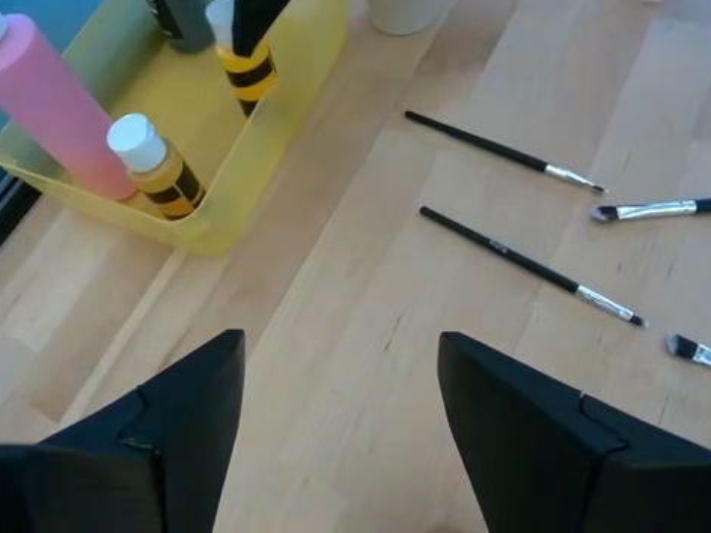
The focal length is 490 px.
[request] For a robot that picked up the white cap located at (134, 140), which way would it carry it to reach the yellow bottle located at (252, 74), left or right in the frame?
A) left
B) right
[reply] B) right
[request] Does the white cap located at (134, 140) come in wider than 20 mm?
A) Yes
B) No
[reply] A) Yes
